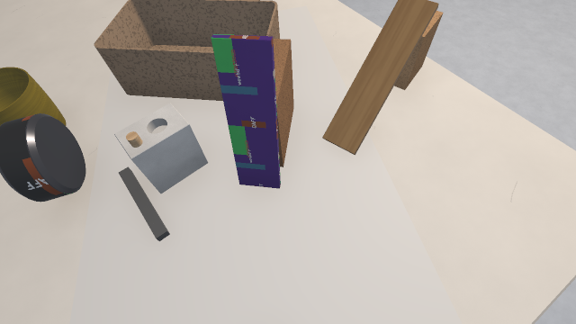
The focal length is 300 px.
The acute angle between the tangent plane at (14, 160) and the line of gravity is 50°.
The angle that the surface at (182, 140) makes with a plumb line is 0°.
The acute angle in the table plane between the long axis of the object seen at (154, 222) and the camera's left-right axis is 51°.
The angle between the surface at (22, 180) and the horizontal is 66°.
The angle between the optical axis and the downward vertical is 34°.
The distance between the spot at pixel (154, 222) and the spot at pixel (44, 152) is 5 in.
